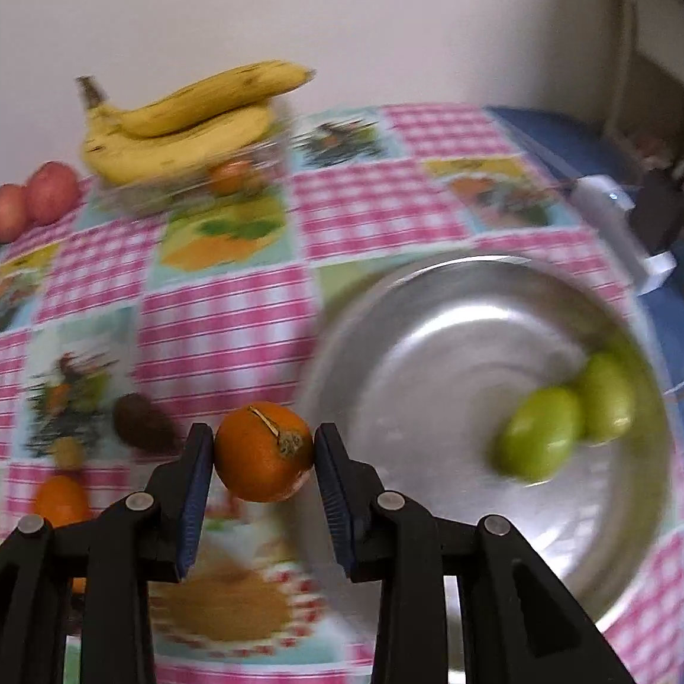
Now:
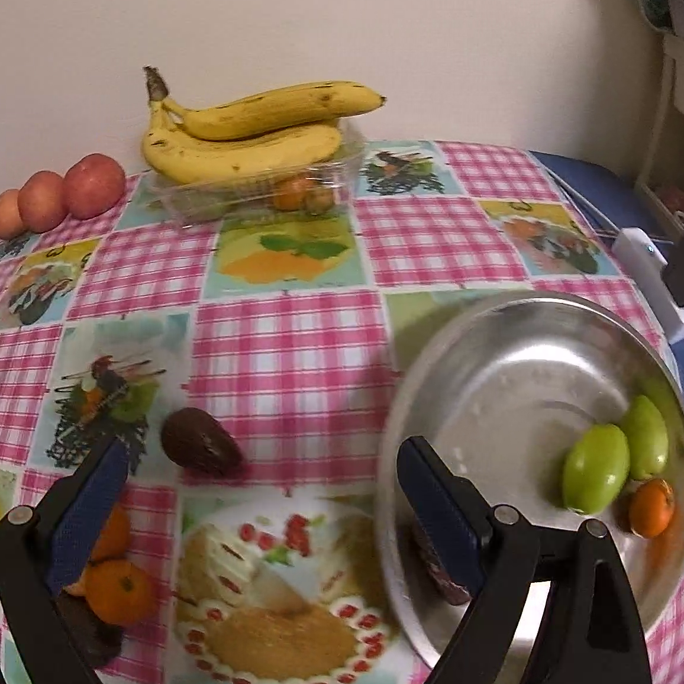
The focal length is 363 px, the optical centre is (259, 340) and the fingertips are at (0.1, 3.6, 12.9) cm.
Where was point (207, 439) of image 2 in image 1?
[145, 421]
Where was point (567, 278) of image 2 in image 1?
[515, 233]
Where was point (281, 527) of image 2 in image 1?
[219, 497]
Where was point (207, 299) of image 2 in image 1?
[151, 290]
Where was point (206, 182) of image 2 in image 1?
[145, 179]
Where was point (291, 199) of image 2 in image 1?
[226, 183]
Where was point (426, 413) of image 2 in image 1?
[344, 387]
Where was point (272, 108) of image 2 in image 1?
[201, 98]
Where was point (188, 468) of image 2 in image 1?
[138, 448]
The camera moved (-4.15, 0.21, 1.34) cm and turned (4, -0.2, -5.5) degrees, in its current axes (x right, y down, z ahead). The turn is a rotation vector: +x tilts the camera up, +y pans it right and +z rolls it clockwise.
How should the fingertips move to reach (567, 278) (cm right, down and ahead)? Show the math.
In image 1: (515, 233)
Lens distortion: too large to triangulate
Depth by eye ≈ 20.4 cm
Right of the camera ≈ 23.9 cm
Down from the camera ≈ -4.8 cm
From the fingertips = (right, down, depth) - fingertips = (23.9, -4.8, 20.4) - (0.1, 3.6, 12.9) = (23.8, -8.4, 7.5) cm
Between the fingers? no
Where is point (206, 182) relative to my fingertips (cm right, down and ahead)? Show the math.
In image 1: (145, 179)
Lens distortion: too large to triangulate
Depth by eye ≈ 25.9 cm
Right of the camera ≈ -4.1 cm
Down from the camera ≈ -12.2 cm
From the fingertips = (right, down, depth) - fingertips = (-4.1, -12.2, 25.9) - (0.1, 3.6, 12.9) = (-4.2, -15.8, 13.0) cm
Between the fingers? no
